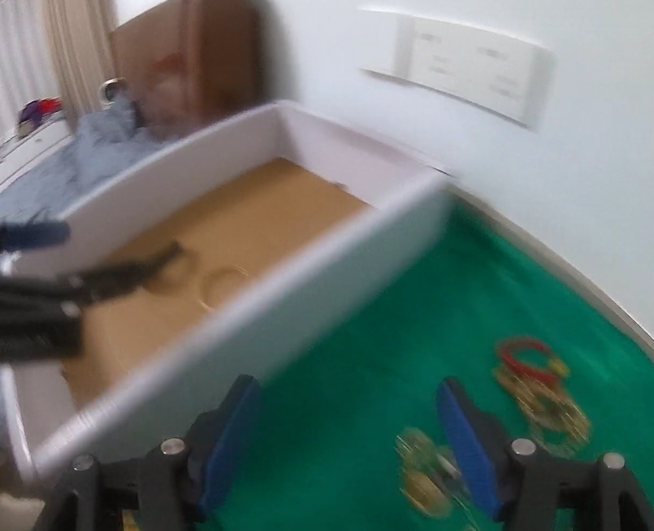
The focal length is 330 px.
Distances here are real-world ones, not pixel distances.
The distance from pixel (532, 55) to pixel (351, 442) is 39.1 centimeters.
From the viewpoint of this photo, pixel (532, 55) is 22.4 centimeters away.
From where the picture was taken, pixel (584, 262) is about 28.7 centimeters away.
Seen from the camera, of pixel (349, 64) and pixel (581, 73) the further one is pixel (349, 64).
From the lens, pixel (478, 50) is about 26.7 centimeters away.
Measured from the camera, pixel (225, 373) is 24.0 centimeters away.
